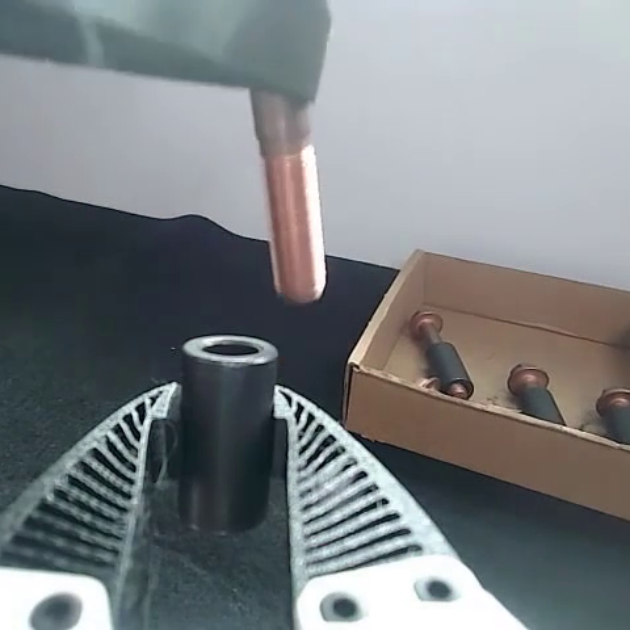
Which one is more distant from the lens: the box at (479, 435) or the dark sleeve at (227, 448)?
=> the box
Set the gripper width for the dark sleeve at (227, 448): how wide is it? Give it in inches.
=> about 0.8 in
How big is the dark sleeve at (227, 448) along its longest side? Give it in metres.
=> about 0.041 m
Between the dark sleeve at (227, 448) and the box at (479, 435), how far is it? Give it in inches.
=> about 7.3 in
